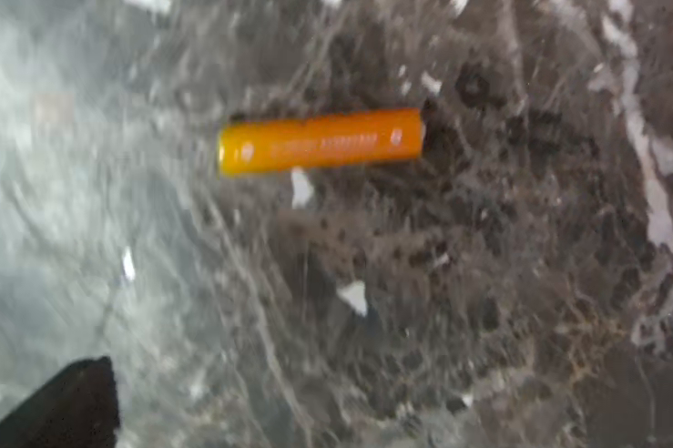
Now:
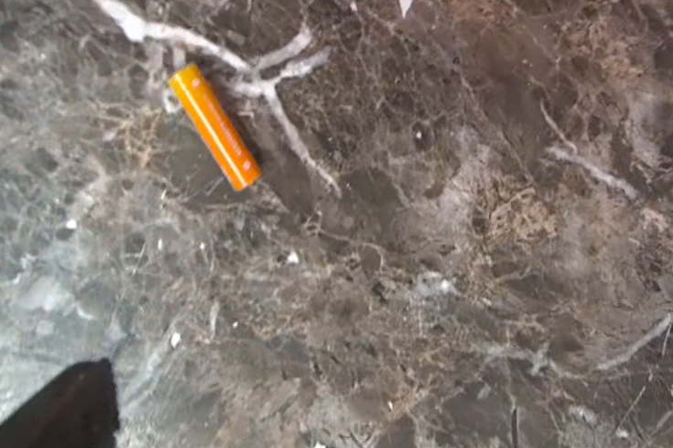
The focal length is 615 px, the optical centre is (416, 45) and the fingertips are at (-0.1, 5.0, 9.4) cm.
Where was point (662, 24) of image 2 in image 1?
out of view
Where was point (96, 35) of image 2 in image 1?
[621, 211]
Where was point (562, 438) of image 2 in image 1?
out of view
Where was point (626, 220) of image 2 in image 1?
out of view
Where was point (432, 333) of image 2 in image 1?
out of view
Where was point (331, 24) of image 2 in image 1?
out of view
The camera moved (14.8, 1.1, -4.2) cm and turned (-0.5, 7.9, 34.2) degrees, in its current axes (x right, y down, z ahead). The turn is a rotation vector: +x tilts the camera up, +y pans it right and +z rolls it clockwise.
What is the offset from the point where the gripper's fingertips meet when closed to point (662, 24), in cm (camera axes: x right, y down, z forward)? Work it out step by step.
Match in image 1: out of view, so can't triangulate
Depth ≈ 27.4 cm
Right of the camera = (x - centre x) × depth / focal length = (662 - 416) × 27.4 / 615 = 11.0 cm
Down from the camera = (y - centre y) × depth / focal length = (24 - 45) × 27.4 / 615 = -0.9 cm
Offset = (right, down, depth) - fingertips = (11.0, -0.9, 27.4) - (-0.1, 5.0, 9.4) = (11.1, -5.9, 18.0) cm
Would closing now pinch that exact spot? no
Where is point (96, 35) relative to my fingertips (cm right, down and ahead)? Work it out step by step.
Match in image 1: (621, 211)
Lens distortion: small
Corrected for the turn = (621, 211) rotated by (0.5, -7.9, -34.2) degrees = (588, 85)
Shift in x = 588 - 96 = 492 px
Pixels from centre = 588 - 416 = 172 px
Depth = (focal length × move right - pixels from centre × move ahead) / shift = (615 × 14.8 - 172 × (-4.2)) / 492 = (9102 - (-722.4)) / 492 = 9824.4 / 492 = 20.0 cm
Right of the camera = (x - centre x) × depth / focal length = (96 - 416) × 20.0 / 615 = -10.4 cm
Down from the camera = (y - centre y) × depth / focal length = (35 - 45) × 20.0 / 615 = -0.3 cm
Offset = (right, down, depth) - fingertips = (-10.4, -0.3, 20.0) - (-0.1, 5.0, 9.4) = (-10.3, -5.3, 10.6) cm
Would closing now pinch that exact spot? no
